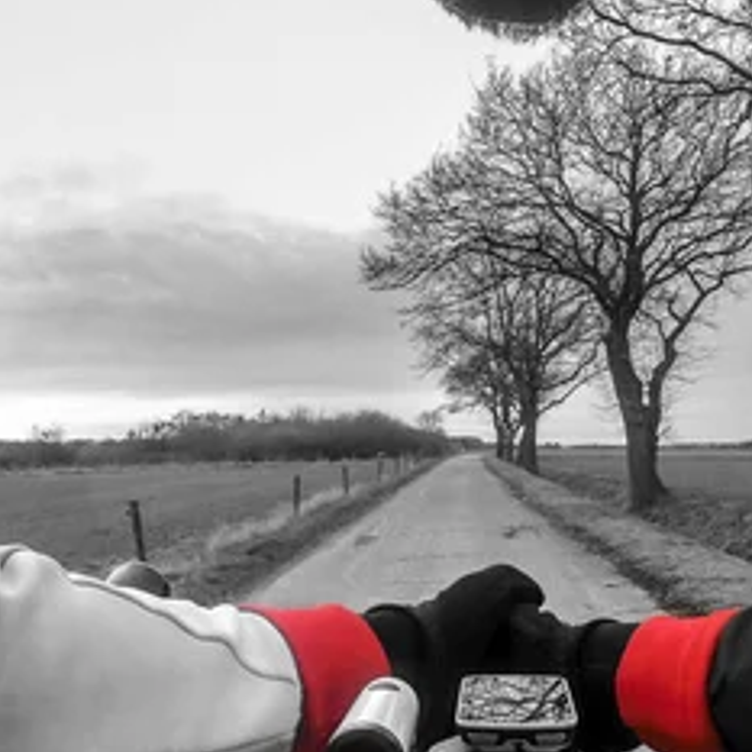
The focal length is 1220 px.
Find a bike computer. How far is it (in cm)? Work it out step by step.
Position in the image: (518, 714)
Edges: (456, 708), (576, 718)
Size in the image = √((576 − 456)² + (718 − 708)²) = 120 px
Physical size ≈ 5.4 cm
Depth = focal length × physical size ÷ size in the image = 1220 × 5.4 ÷ 120 = 54.9 cm
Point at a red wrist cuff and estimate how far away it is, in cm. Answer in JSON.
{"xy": [324, 669], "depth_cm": 55.8}
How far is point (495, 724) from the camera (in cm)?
55.0
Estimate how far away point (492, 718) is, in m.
0.552
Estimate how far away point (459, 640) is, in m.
0.583
